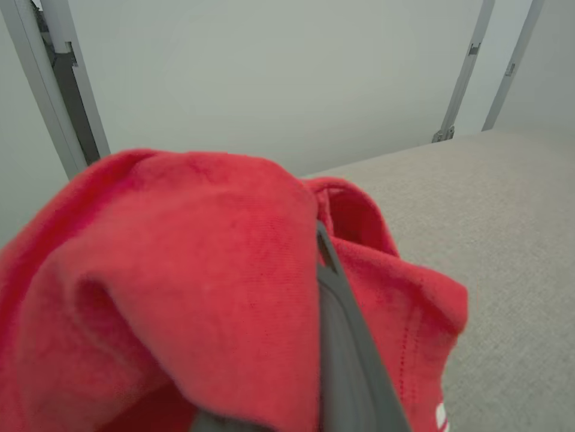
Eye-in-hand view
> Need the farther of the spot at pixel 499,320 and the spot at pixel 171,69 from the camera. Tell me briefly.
My answer is the spot at pixel 171,69.
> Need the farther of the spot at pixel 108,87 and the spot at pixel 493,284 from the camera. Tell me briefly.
My answer is the spot at pixel 108,87.
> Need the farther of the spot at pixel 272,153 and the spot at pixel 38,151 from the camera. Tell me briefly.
My answer is the spot at pixel 272,153.
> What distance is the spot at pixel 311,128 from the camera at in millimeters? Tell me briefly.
742 mm from the camera.
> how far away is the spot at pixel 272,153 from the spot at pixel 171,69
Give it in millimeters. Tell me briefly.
290 mm
